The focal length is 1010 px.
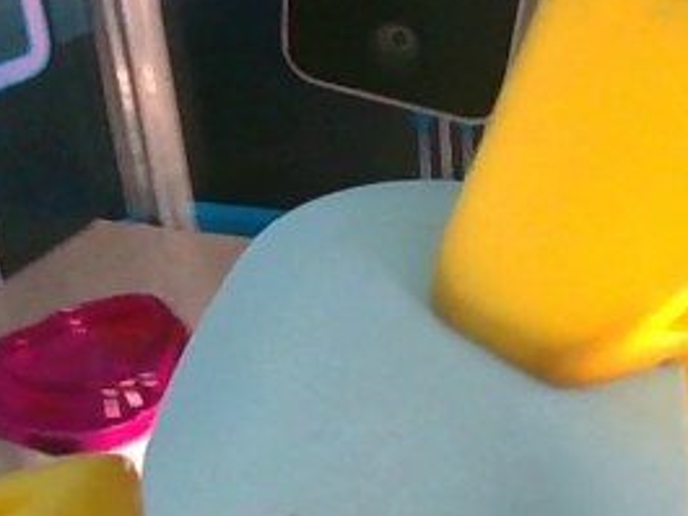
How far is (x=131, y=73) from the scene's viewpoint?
0.858 m

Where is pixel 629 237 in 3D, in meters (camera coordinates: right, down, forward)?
(0.023, -0.002, 0.080)

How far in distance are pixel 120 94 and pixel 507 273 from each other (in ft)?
2.681

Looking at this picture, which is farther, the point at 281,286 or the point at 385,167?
the point at 385,167

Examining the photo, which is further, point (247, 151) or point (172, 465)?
point (247, 151)

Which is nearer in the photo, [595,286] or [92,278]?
[595,286]

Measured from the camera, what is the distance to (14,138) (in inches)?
31.38

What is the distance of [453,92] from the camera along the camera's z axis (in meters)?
0.173

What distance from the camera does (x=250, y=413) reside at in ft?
0.272

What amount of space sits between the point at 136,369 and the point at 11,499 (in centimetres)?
37.1

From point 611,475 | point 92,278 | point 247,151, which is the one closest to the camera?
point 611,475

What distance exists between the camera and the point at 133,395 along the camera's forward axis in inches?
17.54

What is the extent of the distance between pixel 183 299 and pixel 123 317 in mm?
252

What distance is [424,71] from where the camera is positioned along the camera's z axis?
17.2cm

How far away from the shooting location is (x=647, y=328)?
0.259ft

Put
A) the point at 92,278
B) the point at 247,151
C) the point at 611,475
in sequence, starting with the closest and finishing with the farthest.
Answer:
the point at 611,475 < the point at 92,278 < the point at 247,151

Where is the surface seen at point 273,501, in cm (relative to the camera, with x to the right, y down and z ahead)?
(-0.5, 1.8, 7.7)

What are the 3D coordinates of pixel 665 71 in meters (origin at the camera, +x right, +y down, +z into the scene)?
(0.027, -0.016, 0.081)

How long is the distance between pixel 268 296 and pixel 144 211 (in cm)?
83.8

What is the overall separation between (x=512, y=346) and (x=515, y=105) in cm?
2.1

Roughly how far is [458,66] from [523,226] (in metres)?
0.090

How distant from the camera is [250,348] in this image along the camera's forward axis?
0.088 metres

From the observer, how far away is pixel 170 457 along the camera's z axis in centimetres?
8.1
